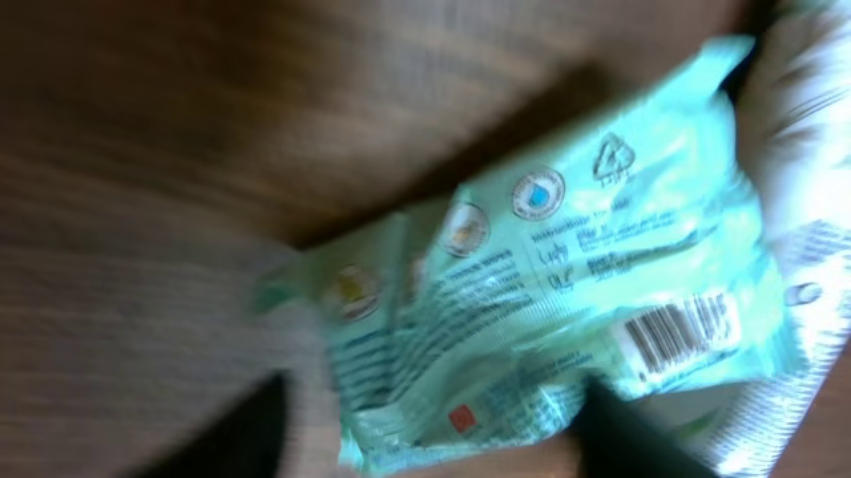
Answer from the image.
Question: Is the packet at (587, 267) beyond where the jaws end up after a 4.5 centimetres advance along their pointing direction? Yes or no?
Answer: no

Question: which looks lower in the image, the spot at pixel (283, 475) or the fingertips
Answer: the spot at pixel (283, 475)

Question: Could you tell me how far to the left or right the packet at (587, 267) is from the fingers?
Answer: right by 4.2 centimetres

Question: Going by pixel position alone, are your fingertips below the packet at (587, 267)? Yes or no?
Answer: yes

